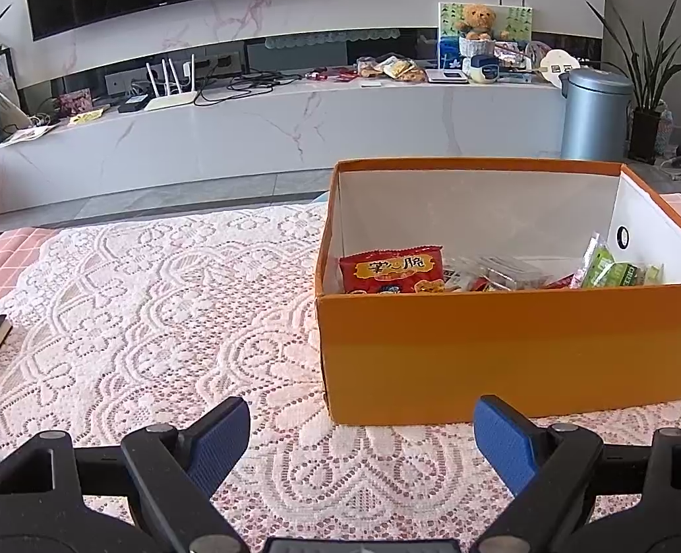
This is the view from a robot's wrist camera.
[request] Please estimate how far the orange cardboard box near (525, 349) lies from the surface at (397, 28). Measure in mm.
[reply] 1762 mm
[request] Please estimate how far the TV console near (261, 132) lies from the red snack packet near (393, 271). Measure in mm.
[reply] 1446 mm
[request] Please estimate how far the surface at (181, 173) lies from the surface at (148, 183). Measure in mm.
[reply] 145 mm
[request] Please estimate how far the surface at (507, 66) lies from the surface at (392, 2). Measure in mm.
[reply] 503 mm
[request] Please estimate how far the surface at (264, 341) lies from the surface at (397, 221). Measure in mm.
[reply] 172 mm
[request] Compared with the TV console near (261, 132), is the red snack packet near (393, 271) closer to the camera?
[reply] Yes
